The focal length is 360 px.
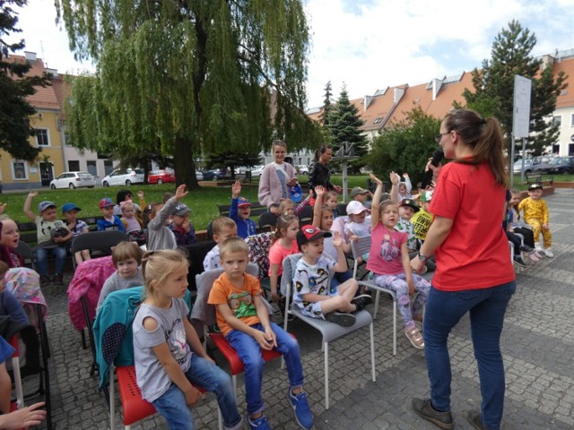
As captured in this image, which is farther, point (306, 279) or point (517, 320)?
point (517, 320)

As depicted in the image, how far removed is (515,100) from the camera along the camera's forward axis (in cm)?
1424

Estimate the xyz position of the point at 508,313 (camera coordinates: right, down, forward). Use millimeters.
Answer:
(2729, 1223, 4422)

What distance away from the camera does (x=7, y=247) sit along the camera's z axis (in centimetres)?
395

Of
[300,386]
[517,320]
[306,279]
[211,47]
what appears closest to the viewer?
[300,386]

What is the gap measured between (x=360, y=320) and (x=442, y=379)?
31.4 inches

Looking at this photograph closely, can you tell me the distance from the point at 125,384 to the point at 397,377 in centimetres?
220

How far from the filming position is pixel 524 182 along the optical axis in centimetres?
2166

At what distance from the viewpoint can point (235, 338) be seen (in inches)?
106

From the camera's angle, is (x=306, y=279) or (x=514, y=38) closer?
(x=306, y=279)

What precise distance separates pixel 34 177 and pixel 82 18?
31.4 m

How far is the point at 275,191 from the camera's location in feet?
20.0

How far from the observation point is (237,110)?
526 inches

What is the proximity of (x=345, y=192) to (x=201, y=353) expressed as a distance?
7778 mm

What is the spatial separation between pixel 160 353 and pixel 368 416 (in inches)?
63.1

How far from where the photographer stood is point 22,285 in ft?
9.70

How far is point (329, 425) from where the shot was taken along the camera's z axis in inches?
101

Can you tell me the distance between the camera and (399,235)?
395 centimetres

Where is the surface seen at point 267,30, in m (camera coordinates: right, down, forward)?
(-0.69, -6.59, 12.80)

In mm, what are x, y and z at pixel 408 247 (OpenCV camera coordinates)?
(1656, 446, 4883)

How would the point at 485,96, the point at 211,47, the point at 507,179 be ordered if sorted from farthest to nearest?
1. the point at 485,96
2. the point at 211,47
3. the point at 507,179

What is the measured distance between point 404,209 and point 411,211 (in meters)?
0.10

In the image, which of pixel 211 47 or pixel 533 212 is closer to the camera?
pixel 533 212
